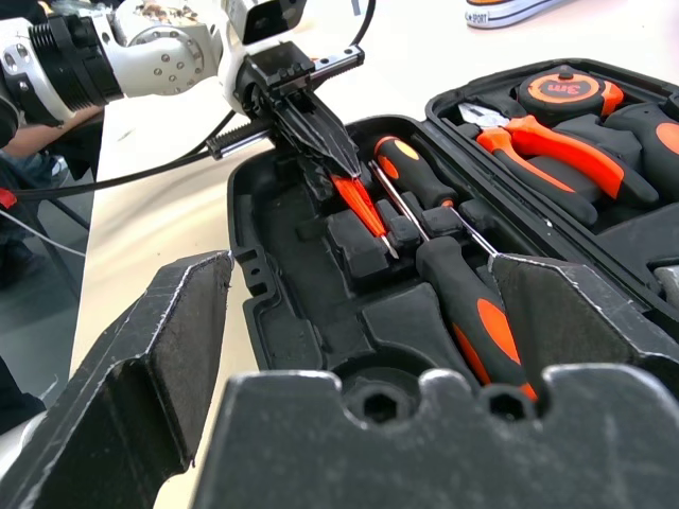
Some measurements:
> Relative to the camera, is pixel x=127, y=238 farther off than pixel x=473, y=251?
yes
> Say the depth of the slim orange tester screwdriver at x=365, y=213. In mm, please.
237mm
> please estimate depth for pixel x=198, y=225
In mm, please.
310mm
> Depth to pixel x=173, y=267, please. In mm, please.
80mm
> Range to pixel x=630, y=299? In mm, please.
165mm
